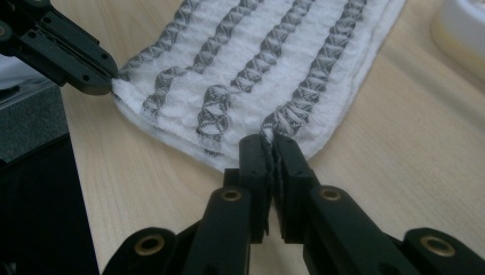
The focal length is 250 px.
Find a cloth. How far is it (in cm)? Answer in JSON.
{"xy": [253, 68], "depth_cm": 15.4}
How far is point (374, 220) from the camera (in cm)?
11.0
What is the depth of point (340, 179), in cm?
12.0
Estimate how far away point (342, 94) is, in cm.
14.1
